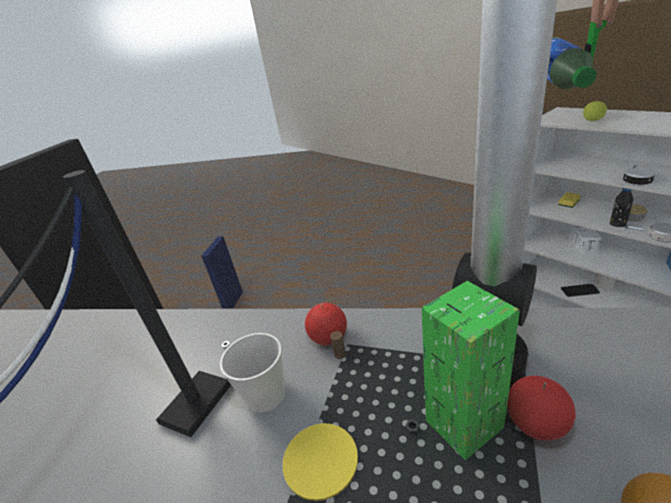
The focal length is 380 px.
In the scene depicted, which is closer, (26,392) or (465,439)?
(465,439)

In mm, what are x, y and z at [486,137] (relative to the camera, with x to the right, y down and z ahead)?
(155, -117, 390)

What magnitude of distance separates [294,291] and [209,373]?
1.710 metres

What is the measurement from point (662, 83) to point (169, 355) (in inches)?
94.25

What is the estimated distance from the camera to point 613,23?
1714 mm

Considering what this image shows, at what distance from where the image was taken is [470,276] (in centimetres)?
48.6

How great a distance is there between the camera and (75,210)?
40.0 cm

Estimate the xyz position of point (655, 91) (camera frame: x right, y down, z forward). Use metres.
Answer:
(1.545, -0.771, 1.826)

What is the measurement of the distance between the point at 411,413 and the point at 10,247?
4.524 ft

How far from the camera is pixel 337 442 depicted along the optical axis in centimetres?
49.9

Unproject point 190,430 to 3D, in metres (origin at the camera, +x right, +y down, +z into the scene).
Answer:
(-0.207, 0.256, 0.541)

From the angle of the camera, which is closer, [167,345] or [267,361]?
[167,345]

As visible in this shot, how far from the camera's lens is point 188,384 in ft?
1.834

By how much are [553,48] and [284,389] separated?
726 millimetres

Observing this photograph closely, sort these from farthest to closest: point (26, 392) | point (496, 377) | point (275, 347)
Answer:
1. point (26, 392)
2. point (275, 347)
3. point (496, 377)

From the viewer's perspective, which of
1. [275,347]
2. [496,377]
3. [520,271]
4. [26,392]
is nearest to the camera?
[496,377]

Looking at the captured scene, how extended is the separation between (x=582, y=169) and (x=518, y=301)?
4.321ft

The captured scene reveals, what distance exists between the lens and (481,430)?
1.476ft

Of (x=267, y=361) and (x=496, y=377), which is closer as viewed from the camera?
(x=496, y=377)

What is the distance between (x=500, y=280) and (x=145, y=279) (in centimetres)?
175.2

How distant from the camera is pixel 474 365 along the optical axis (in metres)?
0.376

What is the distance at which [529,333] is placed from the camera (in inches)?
24.20

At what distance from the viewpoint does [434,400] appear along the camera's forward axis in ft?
1.525
